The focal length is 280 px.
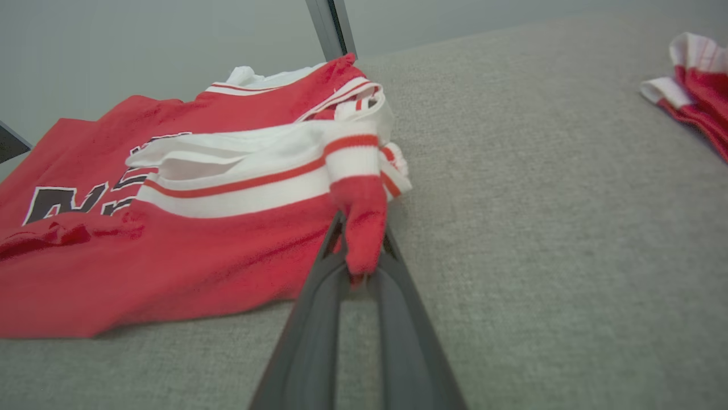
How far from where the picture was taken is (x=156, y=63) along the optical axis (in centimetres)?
57.6

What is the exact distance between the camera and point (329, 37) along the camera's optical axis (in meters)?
0.533

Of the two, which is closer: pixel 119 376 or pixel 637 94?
pixel 119 376

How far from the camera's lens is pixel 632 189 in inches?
4.34

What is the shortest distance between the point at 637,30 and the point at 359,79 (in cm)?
21.2

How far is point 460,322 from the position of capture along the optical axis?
0.095 m

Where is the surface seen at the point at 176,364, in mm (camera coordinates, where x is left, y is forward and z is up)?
(74, 107, -65)

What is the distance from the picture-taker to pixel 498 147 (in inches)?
5.56

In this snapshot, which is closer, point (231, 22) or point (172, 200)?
point (172, 200)

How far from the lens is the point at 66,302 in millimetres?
124

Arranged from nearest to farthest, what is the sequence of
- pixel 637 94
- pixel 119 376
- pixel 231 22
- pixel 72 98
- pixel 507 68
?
pixel 119 376
pixel 637 94
pixel 507 68
pixel 231 22
pixel 72 98

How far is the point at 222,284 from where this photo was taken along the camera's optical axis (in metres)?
0.112

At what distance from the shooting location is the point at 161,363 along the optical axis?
0.358ft

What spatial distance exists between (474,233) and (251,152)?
10.5 centimetres

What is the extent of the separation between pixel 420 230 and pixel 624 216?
0.079m

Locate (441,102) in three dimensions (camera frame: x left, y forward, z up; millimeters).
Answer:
(-52, 181, 65)

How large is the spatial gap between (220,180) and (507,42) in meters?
0.241

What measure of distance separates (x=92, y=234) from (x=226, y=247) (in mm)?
103

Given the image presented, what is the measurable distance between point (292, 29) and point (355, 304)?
564 millimetres

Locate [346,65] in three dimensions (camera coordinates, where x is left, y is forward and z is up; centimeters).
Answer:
(1.2, 22.1, 10.9)

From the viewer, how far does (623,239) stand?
0.325 feet

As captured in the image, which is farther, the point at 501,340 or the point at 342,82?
the point at 342,82

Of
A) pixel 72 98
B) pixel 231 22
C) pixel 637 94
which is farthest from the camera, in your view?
pixel 72 98
